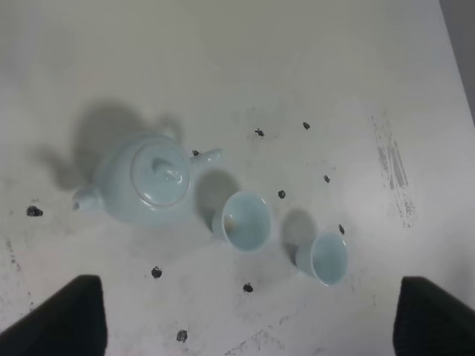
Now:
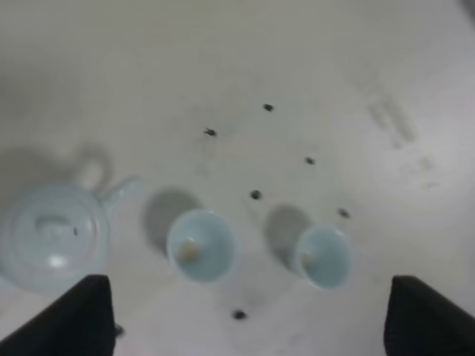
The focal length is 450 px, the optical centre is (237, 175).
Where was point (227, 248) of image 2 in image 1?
[262, 229]
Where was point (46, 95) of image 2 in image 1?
[147, 63]
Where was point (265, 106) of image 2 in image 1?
[304, 124]
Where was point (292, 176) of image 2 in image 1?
[311, 188]
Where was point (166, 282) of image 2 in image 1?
[203, 246]
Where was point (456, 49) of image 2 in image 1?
[449, 121]
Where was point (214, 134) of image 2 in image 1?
[262, 135]
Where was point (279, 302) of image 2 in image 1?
[281, 288]
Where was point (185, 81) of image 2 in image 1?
[249, 84]
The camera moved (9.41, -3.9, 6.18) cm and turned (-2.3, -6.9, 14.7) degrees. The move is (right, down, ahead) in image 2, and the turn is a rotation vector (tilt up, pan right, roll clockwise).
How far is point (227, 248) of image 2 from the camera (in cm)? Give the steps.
Match in image 1: (262, 229)
Lens distortion: small
Corrected for the turn = (262, 229) rotated by (2.3, 6.9, -14.7) degrees = (327, 196)
Shift in x = 327 − 227 = 100 px
Pixels from centre = 327 − 237 = 90 px
Depth = (focal length × move right − pixels from centre × move ahead) / shift = (450 × 9.41 − 90 × 6.18) / 100 = (4234.5 − 556.2) / 100 = 3678.3 / 100 = 36.8 cm
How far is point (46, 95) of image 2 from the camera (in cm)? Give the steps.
Match in image 1: (147, 63)
Lens distortion: small
Corrected for the turn = (147, 63) rotated by (2.3, 6.9, -14.7) degrees = (174, 66)
Shift in x = 174 − 46 = 128 px
Pixels from centre = 174 − 237 = -63 px
Depth = (focal length × move right − pixels from centre × move ahead) / shift = (450 × 9.41 − (-63) × 6.18) / 128 = (4234.5 − (-389.34)) / 128 = 4623.84 / 128 = 36.1 cm
